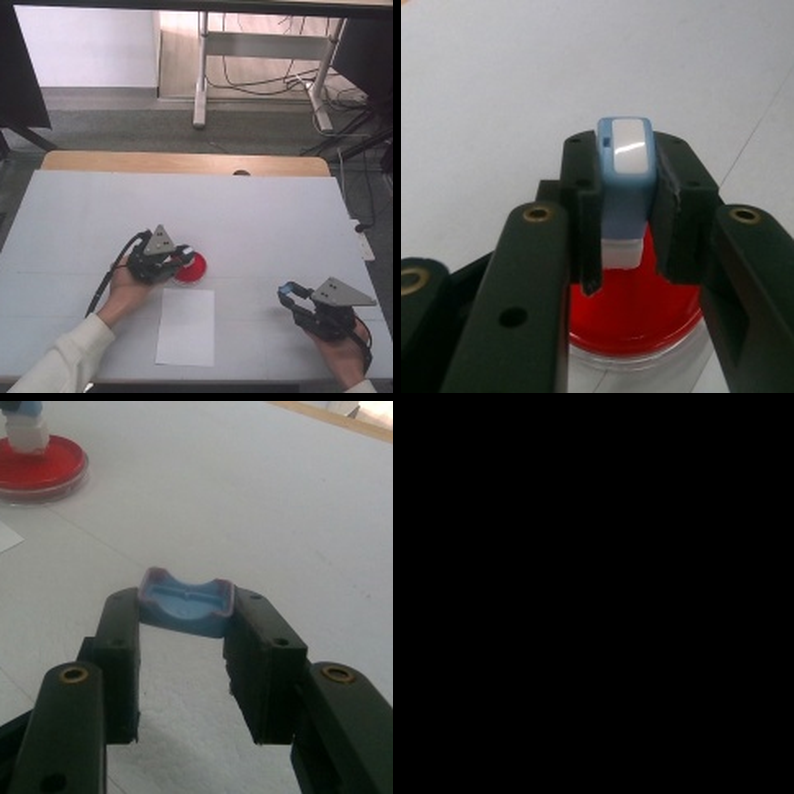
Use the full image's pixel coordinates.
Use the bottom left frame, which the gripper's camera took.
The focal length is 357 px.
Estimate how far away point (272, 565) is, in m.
0.21
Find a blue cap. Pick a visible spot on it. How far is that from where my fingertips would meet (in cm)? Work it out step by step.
Where the fingertips would meet: pixel (179, 617), depth ~ 11.2 cm
Blue cap: pixel (185, 601), depth ~ 8.5 cm
Ahead = object depth - fingertip depth = 8.5 - 11.2 = -2.7 cm
Right of the fingertips ~ -0.1 cm
Down from the fingertips ~ -0.5 cm
Straight-line distance = sqrt(ahead**2 + right**2 + down**2) = sqrt((-2.7)**2 + (-0.1)**2 + (-0.5)**2) = 2.7 cm
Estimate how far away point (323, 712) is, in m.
0.06
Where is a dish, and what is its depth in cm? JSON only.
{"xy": [32, 467], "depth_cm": 24.6}
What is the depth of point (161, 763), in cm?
13.4
